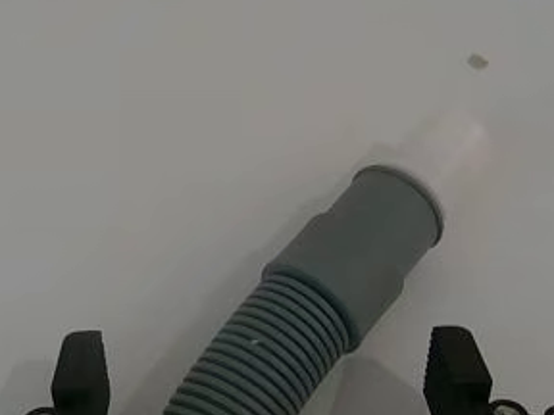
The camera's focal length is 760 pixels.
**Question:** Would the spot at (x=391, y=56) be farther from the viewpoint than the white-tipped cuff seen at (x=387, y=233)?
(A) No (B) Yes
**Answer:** (B) Yes

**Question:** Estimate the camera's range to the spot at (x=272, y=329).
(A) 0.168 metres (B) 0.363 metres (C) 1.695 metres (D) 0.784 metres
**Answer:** (A) 0.168 metres

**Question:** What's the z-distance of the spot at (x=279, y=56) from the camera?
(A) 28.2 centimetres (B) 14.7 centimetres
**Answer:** (A) 28.2 centimetres

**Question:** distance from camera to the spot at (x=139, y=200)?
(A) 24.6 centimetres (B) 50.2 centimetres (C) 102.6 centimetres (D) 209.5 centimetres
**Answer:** (A) 24.6 centimetres

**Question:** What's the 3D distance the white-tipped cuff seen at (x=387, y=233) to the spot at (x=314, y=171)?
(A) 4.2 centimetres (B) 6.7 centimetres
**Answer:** (B) 6.7 centimetres

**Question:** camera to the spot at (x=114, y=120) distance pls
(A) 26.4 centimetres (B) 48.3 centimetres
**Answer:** (A) 26.4 centimetres

